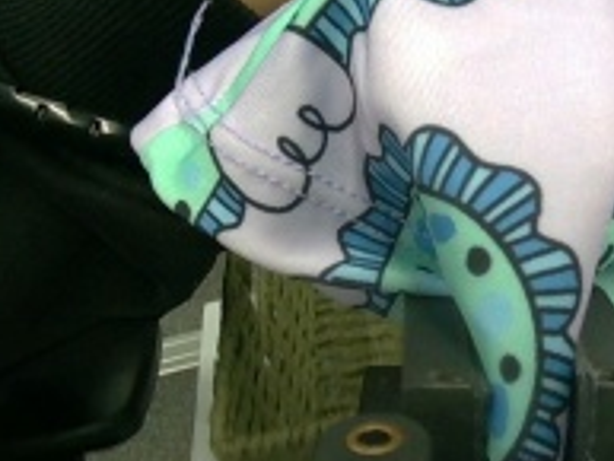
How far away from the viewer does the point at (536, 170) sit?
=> 7.7 cm from the camera.
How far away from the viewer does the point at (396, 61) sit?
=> 8.5 cm from the camera.
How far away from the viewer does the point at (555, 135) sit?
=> 7.8 cm from the camera.
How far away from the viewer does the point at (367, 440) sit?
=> 7.0 cm from the camera.
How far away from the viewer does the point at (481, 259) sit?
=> 7.7 cm from the camera.
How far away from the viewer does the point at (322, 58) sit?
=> 9.2 cm from the camera.
